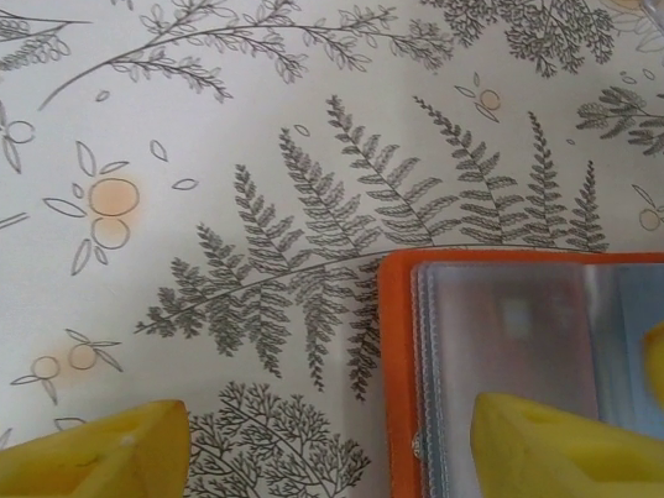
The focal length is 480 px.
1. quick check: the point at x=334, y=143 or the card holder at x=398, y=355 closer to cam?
card holder at x=398, y=355
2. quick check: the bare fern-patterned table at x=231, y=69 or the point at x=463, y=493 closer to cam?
point at x=463, y=493
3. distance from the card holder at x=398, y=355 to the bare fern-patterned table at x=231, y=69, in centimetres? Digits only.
9.7
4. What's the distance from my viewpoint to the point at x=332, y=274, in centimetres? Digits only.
14.4
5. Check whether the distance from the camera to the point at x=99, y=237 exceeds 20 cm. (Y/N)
N
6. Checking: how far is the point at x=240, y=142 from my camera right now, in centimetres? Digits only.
14.3
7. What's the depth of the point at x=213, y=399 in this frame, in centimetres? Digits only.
13.0
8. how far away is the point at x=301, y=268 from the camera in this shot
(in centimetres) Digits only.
14.2
